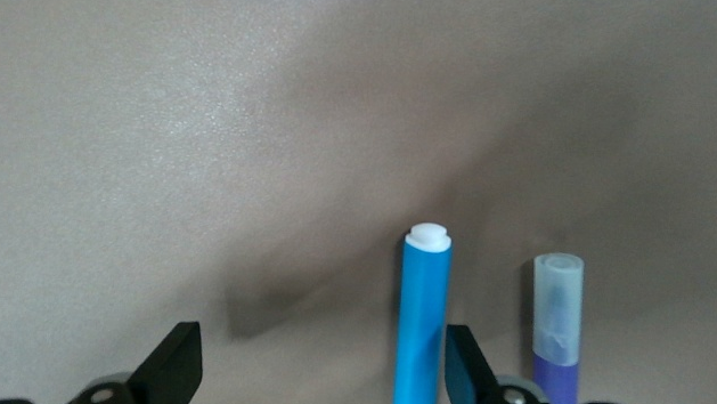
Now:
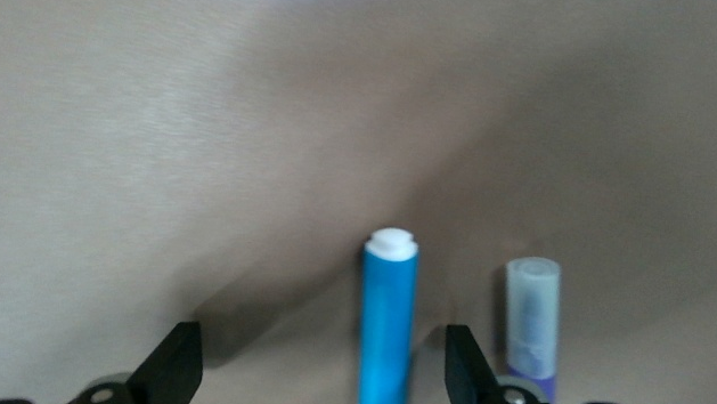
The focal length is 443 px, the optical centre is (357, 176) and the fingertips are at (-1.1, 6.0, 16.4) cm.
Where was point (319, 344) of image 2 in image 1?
[358, 328]
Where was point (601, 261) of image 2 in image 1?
[622, 258]
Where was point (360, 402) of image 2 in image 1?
[395, 384]
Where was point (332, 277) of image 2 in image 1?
[374, 267]
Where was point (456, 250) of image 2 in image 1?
[487, 244]
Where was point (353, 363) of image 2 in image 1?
[390, 347]
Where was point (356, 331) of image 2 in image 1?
[394, 317]
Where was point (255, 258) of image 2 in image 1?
[301, 249]
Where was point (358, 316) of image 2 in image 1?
[396, 303]
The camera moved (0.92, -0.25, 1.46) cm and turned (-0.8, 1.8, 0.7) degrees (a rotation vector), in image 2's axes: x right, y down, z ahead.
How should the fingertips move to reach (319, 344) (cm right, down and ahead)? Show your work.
Match in image 1: (358, 328)
Lens distortion: small
With the camera's turn undone = (358, 328) rotated by (0.8, -1.8, -0.7) degrees = (346, 321)
Parallax in x = 346 - 319 = 27 px
Pixels from centre = 346 - 357 = -11 px
Depth = (focal length * move right - pixels from centre * move ahead) / parallax = (443 * 0.92 - (-11) * 1.46) / 27 = (407.56 - (-16.06)) / 27 = 423.62 / 27 = 15.7 cm
Right of the camera = (x - centre x) * depth / focal length = (319 - 357) * 15.7 / 443 = -1.3 cm
Down from the camera = (y - centre y) * depth / focal length = (344 - 176) * 15.7 / 443 = 6.0 cm
From the fingertips = (right, down, depth) - fingertips = (-1.3, 6.0, 15.7) - (-1.1, 6.0, 16.4) = (-0.2, 0.0, -0.7) cm
Is that point where the fingertips would close? yes
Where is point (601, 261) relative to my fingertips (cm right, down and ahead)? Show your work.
Match in image 1: (622, 258)
Lens distortion: small
With the camera's turn undone = (622, 258) rotated by (0.8, -1.8, -0.7) degrees = (604, 247)
Parallax in y = 247 - 261 = -14 px
Pixels from centre = 247 - 176 = 71 px
Depth = (focal length * move down - pixels from centre * move ahead) / parallax = (443 * (-0.25) - 71 * 1.46) / (-14) = (-110.75 - 103.66) / (-14) = -214.41 / (-14) = 15.3 cm
Right of the camera = (x - centre x) * depth / focal length = (601 - 357) * 15.3 / 443 = 8.4 cm
Down from the camera = (y - centre y) * depth / focal length = (261 - 176) * 15.3 / 443 = 2.9 cm
From the fingertips = (right, down, depth) - fingertips = (8.4, 2.9, 15.3) - (-1.1, 6.0, 16.4) = (9.5, -3.1, -1.1) cm
Is that point where the fingertips would close? no
